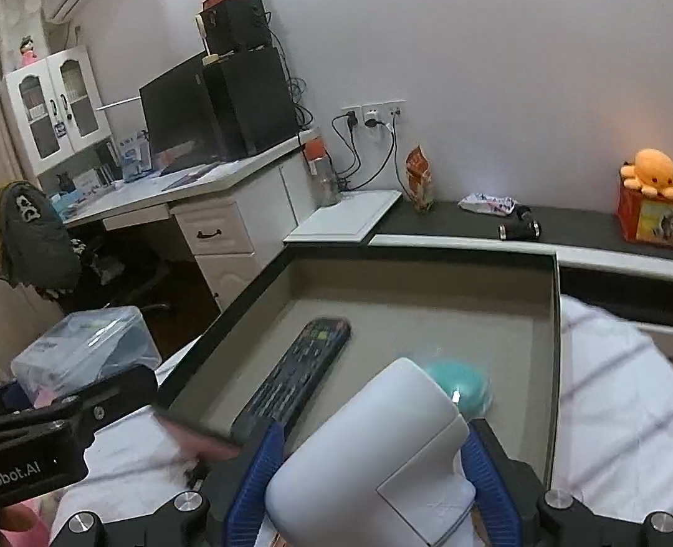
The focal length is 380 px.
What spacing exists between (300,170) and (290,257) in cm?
103.5

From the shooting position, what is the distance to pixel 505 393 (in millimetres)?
255

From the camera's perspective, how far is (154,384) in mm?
157

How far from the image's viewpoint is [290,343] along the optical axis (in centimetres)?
36.7

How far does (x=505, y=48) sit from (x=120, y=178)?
224.7 centimetres

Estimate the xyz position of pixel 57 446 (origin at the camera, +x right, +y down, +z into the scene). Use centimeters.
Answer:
(-8.7, 4.7, 8.5)

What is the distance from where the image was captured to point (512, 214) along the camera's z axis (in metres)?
1.151

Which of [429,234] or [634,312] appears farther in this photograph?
[429,234]

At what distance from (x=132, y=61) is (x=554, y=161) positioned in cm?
210.0

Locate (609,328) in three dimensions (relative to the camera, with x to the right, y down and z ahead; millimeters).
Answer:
(241, 41, 277)

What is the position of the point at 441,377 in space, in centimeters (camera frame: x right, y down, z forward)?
(7.0, 6.9, 24.4)

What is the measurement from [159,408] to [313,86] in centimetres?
138.5

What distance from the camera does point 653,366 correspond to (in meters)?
0.225

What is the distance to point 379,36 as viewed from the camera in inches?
45.35

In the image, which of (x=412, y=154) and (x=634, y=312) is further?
(x=412, y=154)

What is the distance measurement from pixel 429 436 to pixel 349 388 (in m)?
0.222

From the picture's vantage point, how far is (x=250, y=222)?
3.915ft

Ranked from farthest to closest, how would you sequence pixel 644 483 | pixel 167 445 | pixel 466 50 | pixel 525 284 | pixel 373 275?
pixel 466 50 > pixel 373 275 > pixel 525 284 > pixel 167 445 > pixel 644 483

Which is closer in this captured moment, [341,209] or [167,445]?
[167,445]

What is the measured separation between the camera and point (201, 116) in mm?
1469

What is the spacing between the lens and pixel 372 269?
394 millimetres

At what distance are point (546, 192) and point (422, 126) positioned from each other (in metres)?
0.489

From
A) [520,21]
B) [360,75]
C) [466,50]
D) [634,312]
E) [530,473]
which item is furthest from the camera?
[360,75]
